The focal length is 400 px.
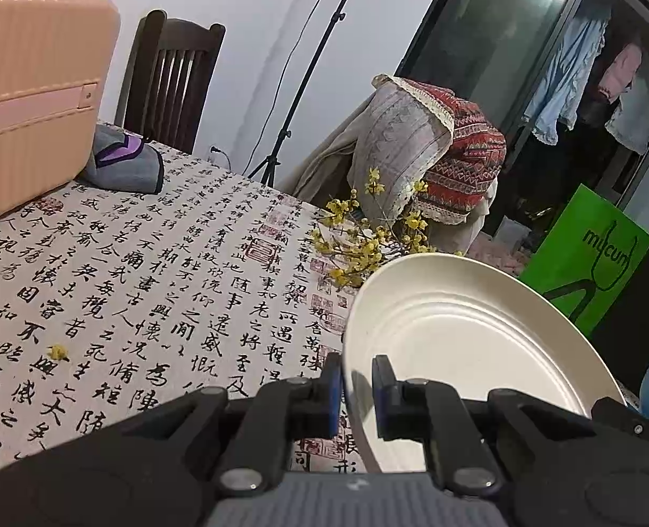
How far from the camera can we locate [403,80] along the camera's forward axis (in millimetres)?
1172

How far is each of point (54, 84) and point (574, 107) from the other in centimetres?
288.1

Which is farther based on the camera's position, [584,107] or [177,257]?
[584,107]

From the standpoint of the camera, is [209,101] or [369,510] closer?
[369,510]

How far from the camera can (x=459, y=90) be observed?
188.8 centimetres

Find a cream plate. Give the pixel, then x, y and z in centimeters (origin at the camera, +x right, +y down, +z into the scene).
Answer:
(475,337), at (8.9, 4.4, 22.1)

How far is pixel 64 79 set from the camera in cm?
32.7

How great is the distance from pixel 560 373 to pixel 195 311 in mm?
319

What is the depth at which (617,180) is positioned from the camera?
2805 millimetres

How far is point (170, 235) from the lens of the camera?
45.9 centimetres

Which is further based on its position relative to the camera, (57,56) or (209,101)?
(209,101)

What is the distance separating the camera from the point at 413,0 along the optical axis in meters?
1.568

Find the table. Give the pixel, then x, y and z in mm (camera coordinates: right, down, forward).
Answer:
(113, 284), at (-206, 20, 349)

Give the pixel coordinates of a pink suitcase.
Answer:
(7,114)

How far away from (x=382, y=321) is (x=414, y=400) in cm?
9.0

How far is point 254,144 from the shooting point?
5.922 ft

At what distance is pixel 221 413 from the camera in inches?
3.44

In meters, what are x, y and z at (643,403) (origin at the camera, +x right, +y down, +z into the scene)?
(0.413, 0.186, 0.372)

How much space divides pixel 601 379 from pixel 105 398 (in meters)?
0.347

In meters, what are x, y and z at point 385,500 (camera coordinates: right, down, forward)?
(0.009, 0.037, 0.054)
